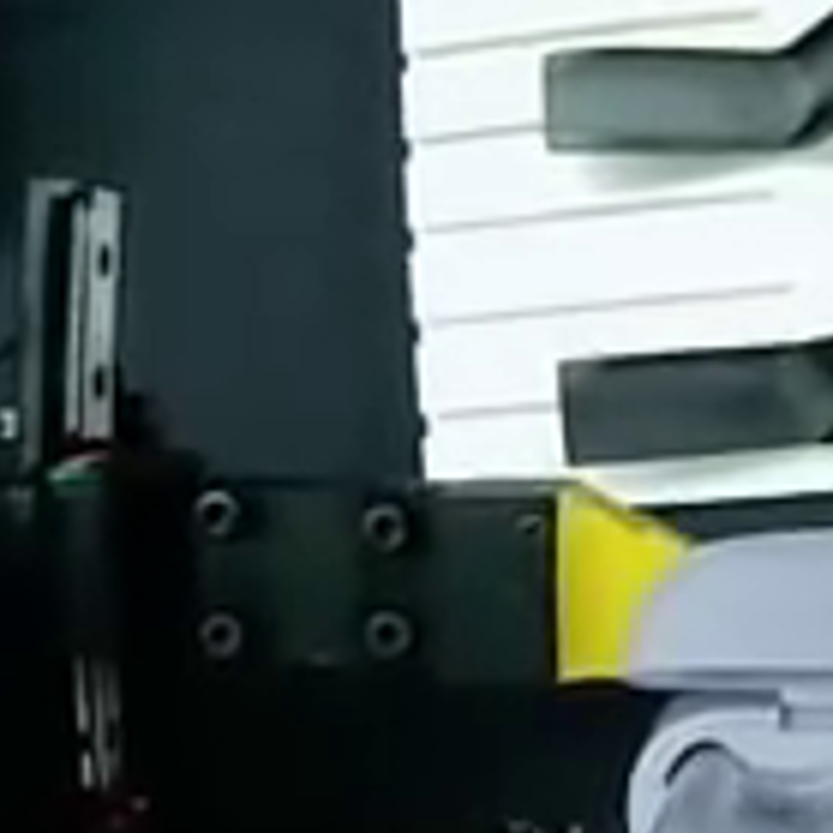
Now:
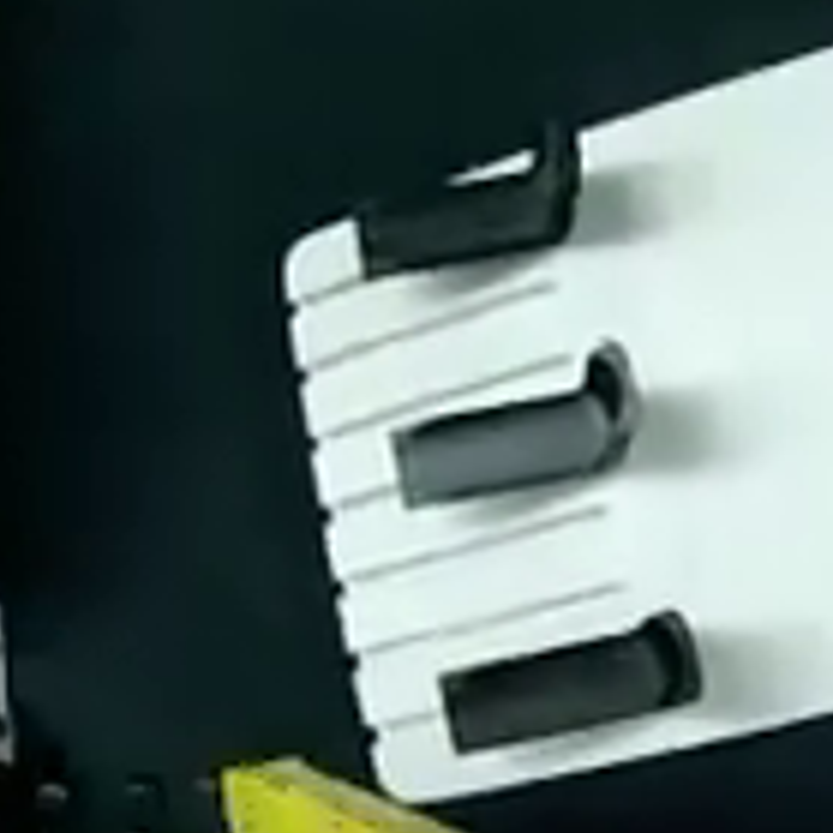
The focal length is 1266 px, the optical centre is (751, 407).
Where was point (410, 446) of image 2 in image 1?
[565, 76]
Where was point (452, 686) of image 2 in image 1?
[572, 376]
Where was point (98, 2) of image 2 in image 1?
out of view
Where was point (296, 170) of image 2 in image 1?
out of view
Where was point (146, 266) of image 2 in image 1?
out of view
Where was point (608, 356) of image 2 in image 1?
out of view
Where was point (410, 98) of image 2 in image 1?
out of view
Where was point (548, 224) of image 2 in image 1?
out of view
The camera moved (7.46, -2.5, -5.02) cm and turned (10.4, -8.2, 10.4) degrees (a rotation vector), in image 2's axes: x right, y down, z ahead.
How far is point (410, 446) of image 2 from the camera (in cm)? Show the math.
Same point in image 1: (565, 76)
Lens distortion: too large to triangulate
Depth ≈ 29.5 cm
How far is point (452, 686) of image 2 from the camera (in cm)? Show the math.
Same point in image 1: (572, 376)
Lens distortion: too large to triangulate
Depth ≈ 28.6 cm
